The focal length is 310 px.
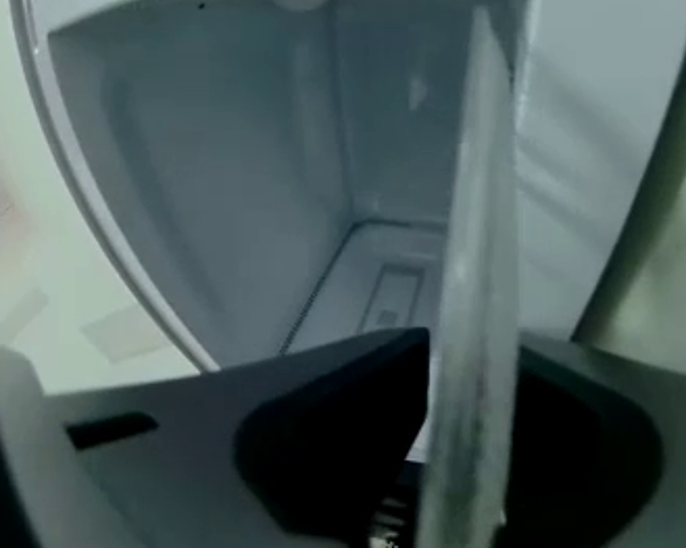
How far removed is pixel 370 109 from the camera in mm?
311

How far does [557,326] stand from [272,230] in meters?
0.230

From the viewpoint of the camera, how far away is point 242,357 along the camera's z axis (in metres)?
0.275

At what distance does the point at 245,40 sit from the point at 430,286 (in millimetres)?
307

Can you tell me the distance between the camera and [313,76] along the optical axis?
25.3cm

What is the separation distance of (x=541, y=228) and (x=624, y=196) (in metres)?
0.022

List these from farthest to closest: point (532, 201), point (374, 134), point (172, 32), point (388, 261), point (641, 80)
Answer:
point (388, 261)
point (374, 134)
point (172, 32)
point (532, 201)
point (641, 80)

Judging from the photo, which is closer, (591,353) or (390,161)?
(591,353)

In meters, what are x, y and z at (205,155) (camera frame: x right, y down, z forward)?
(-0.088, -0.067, 0.189)

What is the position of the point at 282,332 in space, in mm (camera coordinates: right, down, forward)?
(-58, 56, 323)

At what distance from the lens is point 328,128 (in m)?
0.306

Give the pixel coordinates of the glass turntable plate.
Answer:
(476, 332)

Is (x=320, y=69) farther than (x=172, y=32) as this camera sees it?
Yes

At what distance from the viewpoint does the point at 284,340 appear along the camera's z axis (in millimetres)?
327

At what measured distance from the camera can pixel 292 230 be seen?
0.987 ft

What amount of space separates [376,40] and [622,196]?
0.940ft

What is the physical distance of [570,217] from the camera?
0.196ft

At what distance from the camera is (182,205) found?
186 millimetres
